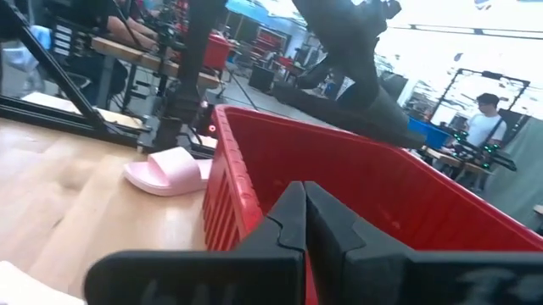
Relative to the camera, the spot at pixel (122,165) sits at a depth of 57.9 centimetres.
Out of the spot at pixel (537,108) and the spot at pixel (330,52), closest to the camera is the spot at pixel (330,52).
The straight-line distance between the spot at pixel (330,52) and the spot at pixel (282,189) is 33.0 centimetres.
Between the spot at pixel (27,73) and the spot at pixel (282,189), the one that lies farther from the camera is the spot at pixel (27,73).
In camera coordinates, the spot at pixel (436,139) has a depth of 332.6 centimetres.
The camera sees the spot at pixel (204,20) at a depth of 58.4 centimetres.
